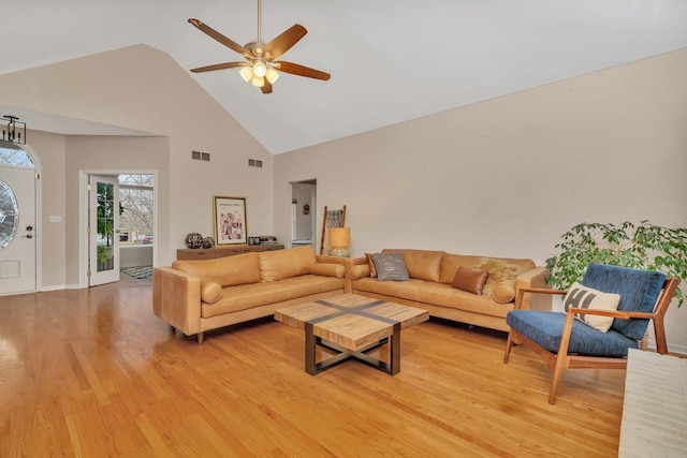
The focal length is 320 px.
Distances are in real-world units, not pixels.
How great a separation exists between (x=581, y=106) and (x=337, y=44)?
283 cm

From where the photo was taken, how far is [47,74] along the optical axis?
4.19 metres

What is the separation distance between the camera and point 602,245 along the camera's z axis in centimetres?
327

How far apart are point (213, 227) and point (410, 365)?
15.8 feet

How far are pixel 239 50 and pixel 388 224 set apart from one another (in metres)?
3.20

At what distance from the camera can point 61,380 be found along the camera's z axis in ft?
7.64

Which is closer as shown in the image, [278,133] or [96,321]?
[96,321]

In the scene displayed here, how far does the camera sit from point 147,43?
5.06 meters

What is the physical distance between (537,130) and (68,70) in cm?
608

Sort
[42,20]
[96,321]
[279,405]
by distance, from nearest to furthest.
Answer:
[279,405] → [42,20] → [96,321]

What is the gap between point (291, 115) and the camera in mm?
5672

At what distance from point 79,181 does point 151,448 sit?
5706 mm

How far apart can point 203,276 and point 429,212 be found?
306 centimetres

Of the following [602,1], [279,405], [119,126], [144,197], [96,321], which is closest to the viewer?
[279,405]

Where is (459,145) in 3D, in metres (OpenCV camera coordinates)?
(1.55, -1.11, 4.25)

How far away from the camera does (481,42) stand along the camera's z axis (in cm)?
328

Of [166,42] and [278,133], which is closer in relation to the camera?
[166,42]

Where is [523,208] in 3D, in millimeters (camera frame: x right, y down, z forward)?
(2111, -239, 3754)

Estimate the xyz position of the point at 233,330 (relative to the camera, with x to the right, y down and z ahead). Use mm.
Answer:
(-1188, 1101, 3453)

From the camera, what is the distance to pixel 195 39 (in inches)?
189

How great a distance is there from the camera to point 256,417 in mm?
1908

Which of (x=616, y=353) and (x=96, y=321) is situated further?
(x=96, y=321)

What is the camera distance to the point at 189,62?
17.7 ft
